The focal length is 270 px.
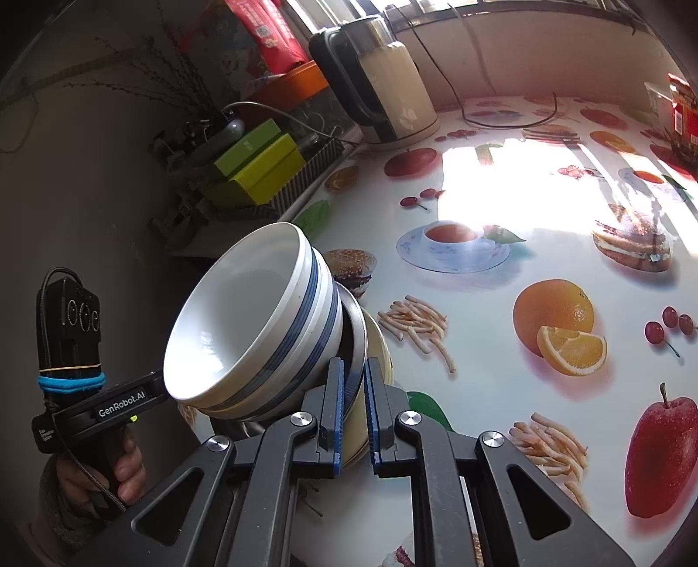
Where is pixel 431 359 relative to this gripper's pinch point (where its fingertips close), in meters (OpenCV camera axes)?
(0.057, 0.008, 0.051)

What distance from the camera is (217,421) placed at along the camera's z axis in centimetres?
14.8

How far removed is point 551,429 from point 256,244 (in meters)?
0.21

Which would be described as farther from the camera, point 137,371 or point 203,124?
point 137,371

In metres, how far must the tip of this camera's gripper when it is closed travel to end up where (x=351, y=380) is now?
0.006

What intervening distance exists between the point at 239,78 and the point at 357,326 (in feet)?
2.21

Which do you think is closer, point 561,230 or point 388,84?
point 561,230

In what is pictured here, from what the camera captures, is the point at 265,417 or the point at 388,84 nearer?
the point at 265,417

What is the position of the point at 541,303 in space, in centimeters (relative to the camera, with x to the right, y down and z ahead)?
(13.9, 0.5, 15.7)

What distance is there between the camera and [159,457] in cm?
65.7

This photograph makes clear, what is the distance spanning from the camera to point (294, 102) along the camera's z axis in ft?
1.48

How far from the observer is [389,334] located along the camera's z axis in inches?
8.26

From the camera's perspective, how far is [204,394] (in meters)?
0.09

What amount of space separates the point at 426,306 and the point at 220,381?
16.3cm

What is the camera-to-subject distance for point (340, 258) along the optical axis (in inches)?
11.62

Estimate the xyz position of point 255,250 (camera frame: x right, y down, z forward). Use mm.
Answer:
(-57, -28, 155)

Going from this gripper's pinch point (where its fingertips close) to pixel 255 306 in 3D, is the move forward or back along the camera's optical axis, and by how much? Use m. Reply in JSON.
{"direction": "forward", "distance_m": 0.032}

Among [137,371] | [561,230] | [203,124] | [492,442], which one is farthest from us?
[137,371]

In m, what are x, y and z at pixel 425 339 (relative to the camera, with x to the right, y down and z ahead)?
(0.057, 0.032, 0.191)

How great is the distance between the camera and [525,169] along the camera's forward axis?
0.23 m

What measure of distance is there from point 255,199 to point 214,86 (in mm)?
542

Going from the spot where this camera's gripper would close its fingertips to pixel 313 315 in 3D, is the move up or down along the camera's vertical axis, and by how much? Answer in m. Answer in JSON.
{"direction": "up", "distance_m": 0.029}

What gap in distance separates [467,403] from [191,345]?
18.0 cm

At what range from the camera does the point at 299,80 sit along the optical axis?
42.2 cm

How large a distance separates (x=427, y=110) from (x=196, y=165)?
0.47 m

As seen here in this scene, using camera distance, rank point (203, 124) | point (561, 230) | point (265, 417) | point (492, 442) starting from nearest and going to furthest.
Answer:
point (492, 442), point (265, 417), point (561, 230), point (203, 124)

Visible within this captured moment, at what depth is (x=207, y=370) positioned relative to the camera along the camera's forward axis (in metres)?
0.14
